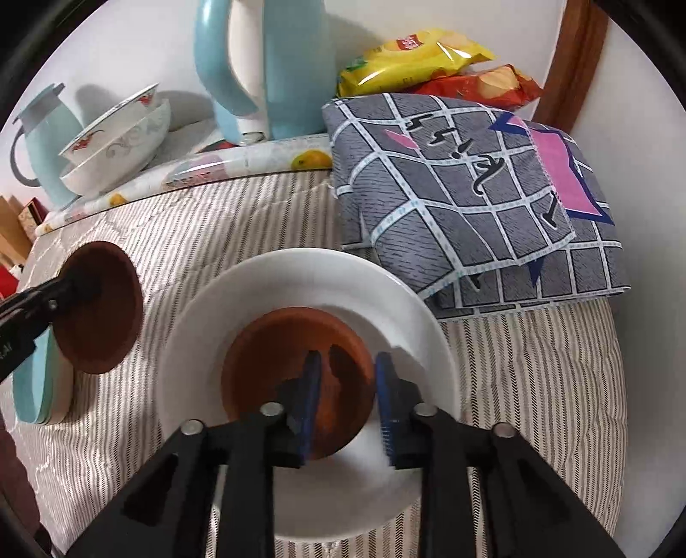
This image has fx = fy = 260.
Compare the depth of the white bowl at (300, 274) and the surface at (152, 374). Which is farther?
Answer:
the surface at (152, 374)
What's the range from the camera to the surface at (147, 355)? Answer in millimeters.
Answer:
151mm
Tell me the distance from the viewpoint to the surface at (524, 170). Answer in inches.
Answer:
7in
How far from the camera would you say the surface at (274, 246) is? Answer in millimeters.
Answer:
192mm
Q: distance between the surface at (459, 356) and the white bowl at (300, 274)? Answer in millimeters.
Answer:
109mm
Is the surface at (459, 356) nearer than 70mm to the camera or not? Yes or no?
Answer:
no
